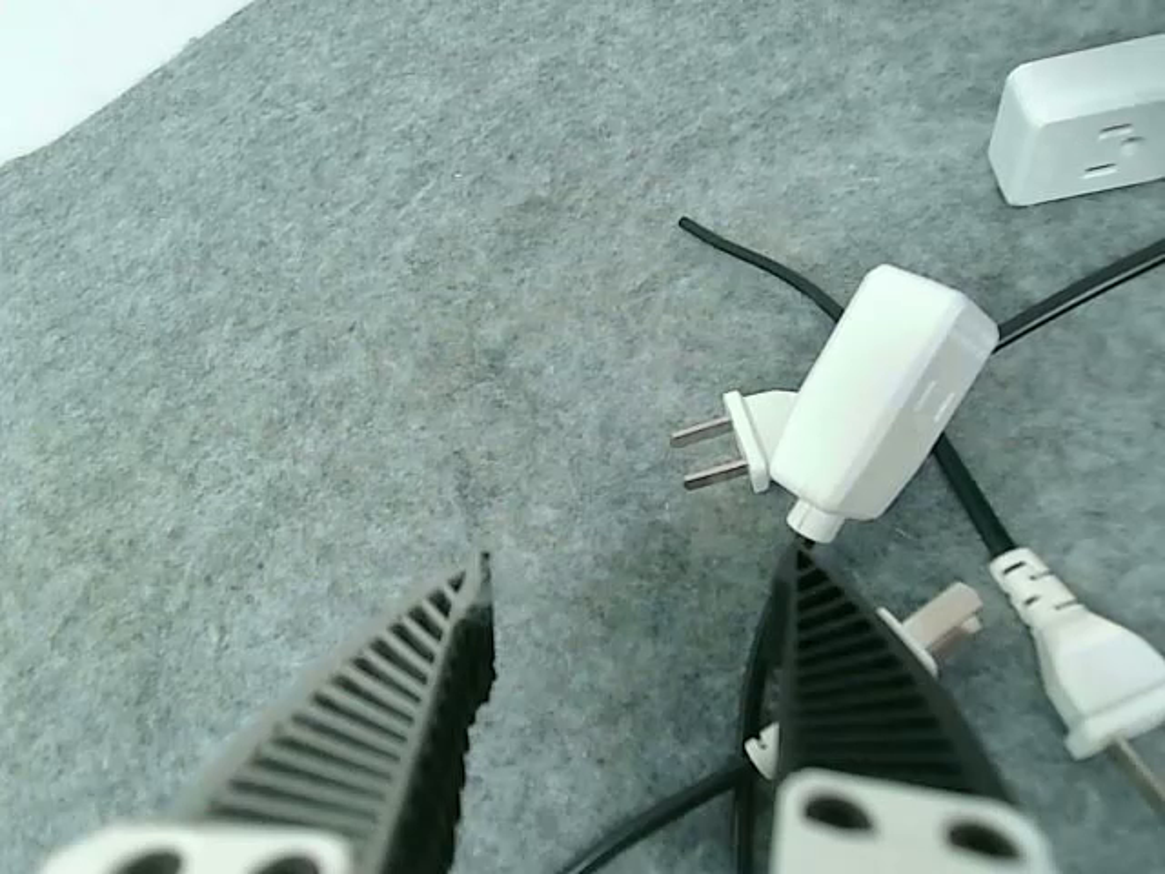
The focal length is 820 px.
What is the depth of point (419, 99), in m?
0.307
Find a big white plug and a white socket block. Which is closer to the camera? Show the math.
Big white plug: pixel (885, 403), depth ≈ 15.7 cm
White socket block: pixel (1087, 135), depth ≈ 18.7 cm
Depths: 15.7 < 18.7
Closer: big white plug
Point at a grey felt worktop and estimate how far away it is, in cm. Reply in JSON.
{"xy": [275, 275], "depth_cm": 28.8}
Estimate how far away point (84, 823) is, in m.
0.214
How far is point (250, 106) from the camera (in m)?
0.342
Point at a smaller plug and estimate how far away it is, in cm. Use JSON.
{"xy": [1076, 660], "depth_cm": 15.2}
